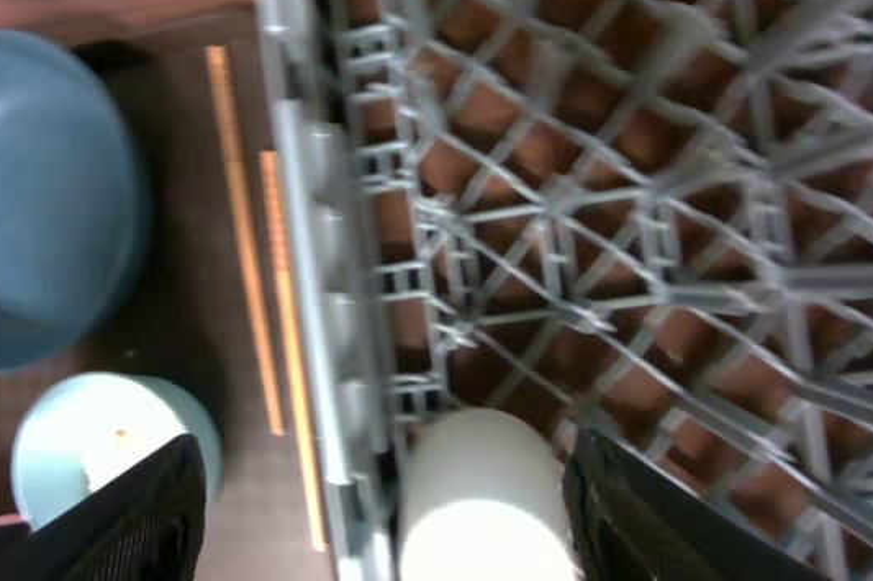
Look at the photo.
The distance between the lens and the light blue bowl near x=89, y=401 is 33.2cm.
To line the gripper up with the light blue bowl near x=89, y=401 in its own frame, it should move 18.2cm to the left and 13.4cm down.
